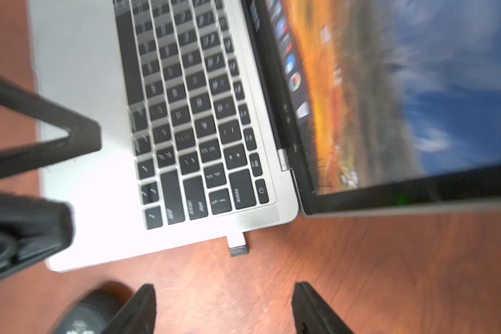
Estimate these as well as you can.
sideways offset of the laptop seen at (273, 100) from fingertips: 1.3 in to the right.
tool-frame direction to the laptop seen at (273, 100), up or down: Up.
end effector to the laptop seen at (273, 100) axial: 4.4 in.
